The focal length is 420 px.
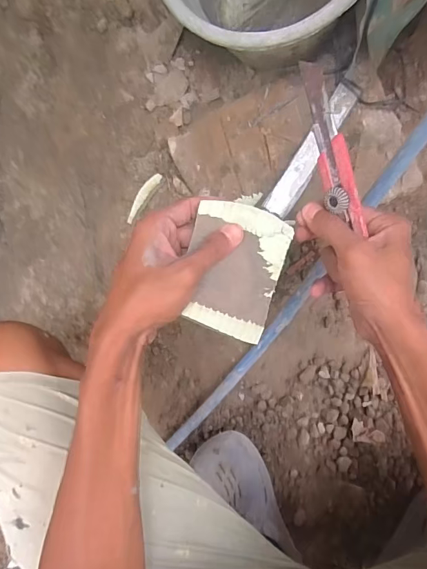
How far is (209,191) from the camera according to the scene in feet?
1.798

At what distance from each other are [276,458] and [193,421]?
142mm

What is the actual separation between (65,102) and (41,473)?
55.0cm

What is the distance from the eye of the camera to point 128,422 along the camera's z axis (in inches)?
13.12

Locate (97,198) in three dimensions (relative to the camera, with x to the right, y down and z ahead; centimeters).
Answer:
(-17.9, -13.3, 66.8)

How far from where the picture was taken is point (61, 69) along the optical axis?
67.5cm

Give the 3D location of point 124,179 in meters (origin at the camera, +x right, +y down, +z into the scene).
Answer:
(-0.135, -0.159, 0.651)

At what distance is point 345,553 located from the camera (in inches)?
24.04

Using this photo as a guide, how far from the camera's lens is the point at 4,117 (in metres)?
0.710

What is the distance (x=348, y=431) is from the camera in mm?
607

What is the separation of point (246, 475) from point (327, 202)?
0.416 m

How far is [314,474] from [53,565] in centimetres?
42.9

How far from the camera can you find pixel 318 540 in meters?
0.618

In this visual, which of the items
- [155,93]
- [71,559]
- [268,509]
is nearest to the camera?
[71,559]

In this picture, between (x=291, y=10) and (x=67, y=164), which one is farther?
(x=67, y=164)

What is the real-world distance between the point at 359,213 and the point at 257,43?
21.6 cm

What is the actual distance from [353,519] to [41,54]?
2.878 ft

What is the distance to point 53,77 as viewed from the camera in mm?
691

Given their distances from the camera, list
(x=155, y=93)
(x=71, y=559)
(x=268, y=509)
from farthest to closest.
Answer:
(x=155, y=93) > (x=268, y=509) > (x=71, y=559)

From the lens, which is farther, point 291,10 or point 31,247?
point 31,247

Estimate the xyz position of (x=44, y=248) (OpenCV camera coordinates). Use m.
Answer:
(-0.269, -0.056, 0.684)

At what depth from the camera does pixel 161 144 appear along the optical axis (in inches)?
24.87
